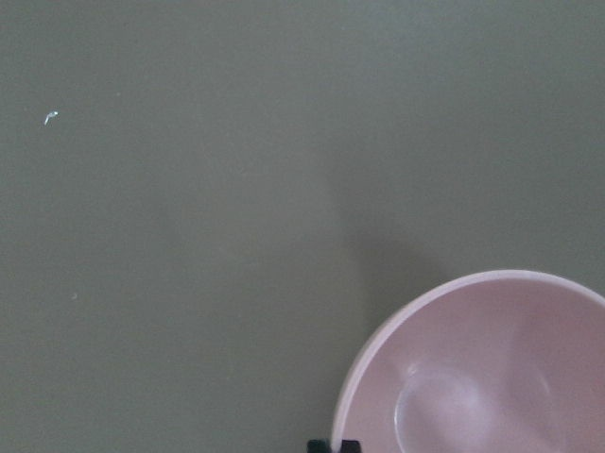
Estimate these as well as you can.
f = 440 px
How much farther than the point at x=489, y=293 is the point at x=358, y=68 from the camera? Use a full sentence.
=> Seen from the camera, the point at x=358, y=68 lies further off than the point at x=489, y=293 by about 33 millimeters.
